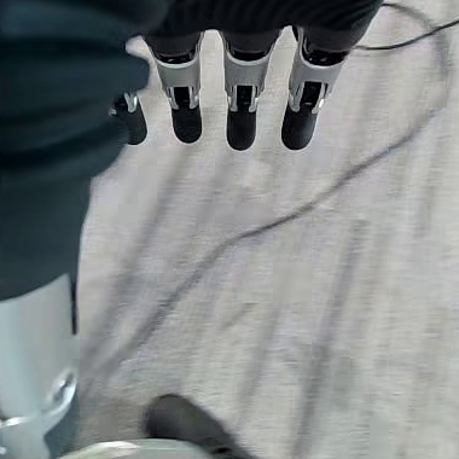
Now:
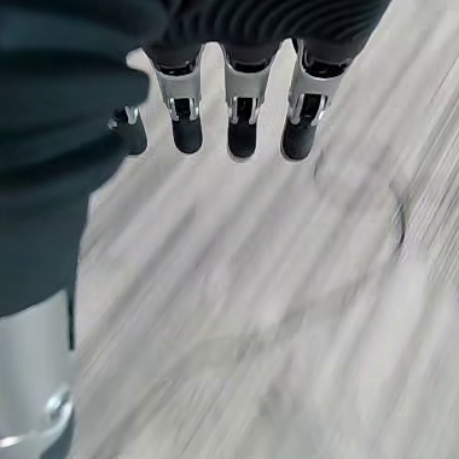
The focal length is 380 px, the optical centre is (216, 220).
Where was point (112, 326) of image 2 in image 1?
[143, 278]
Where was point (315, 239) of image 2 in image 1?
[344, 118]
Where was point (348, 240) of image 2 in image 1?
[382, 108]
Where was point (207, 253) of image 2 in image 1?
[225, 170]
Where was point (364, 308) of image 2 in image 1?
[425, 175]
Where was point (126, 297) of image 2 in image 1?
[148, 244]
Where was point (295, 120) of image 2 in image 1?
on the gripper
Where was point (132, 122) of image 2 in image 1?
on the gripper
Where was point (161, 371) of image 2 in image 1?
[212, 310]
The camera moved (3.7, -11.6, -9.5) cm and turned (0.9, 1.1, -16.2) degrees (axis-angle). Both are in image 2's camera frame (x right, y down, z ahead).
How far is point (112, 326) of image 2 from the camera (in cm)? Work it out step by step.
Match in image 1: (143, 278)
Lens distortion: small
Corrected for the turn = (143, 278) rotated by (-0.9, -1.1, 16.2) degrees = (121, 260)
Disparity in y = 260 - 326 = -66 px
Pixels from centre = 260 - 220 = 40 px
Depth = (focal length × move down - pixels from centre × move ahead) / disparity = (380 × (-11.6) - 40 × (-9.5)) / (-66) = (-4408 - (-380)) / (-66) = -4028 / (-66) = 61.0 cm
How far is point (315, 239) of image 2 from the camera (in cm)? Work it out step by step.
Match in image 1: (344, 118)
Lens distortion: small
Corrected for the turn = (344, 118) rotated by (-0.9, -1.1, 16.2) degrees = (358, 163)
Disparity in y = 163 - 239 = -76 px
Pixels from centre = 163 - 220 = -57 px
Depth = (focal length × move down - pixels from centre × move ahead) / disparity = (380 × (-11.6) - (-57) × (-9.5)) / (-76) = (-4408 - 541.5) / (-76) = -4949.5 / (-76) = 65.1 cm
